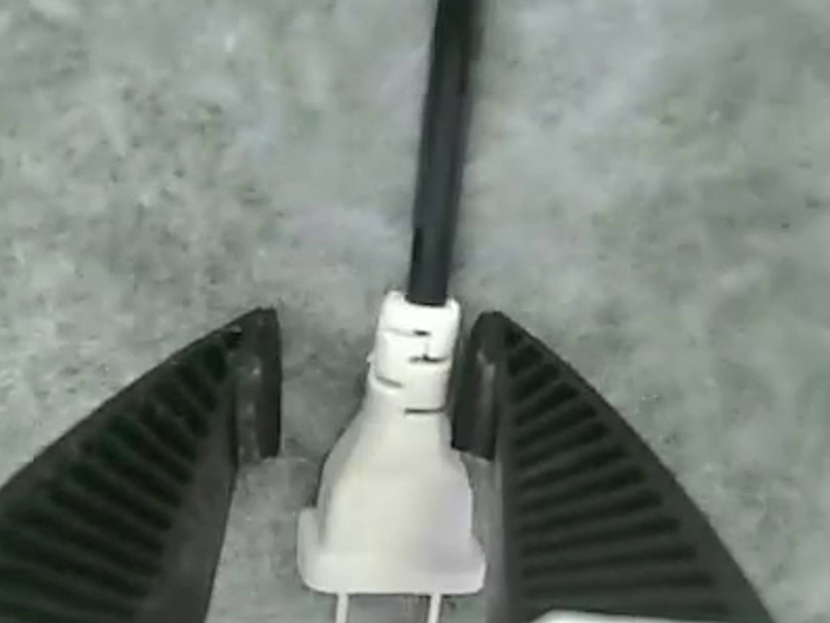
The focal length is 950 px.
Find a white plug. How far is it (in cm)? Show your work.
Location: (387, 529)
Endpoints: (320, 481), (469, 481)
Apparent size = 469 - 320 = 149 px
Actual size ~ 1.9 cm
Distance from the camera = focal length * actual size / apparent size = 950 * 1.9 / 149 = 12.1 cm
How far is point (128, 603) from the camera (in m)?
0.083
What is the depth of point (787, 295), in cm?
12.9
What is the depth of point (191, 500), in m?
0.096
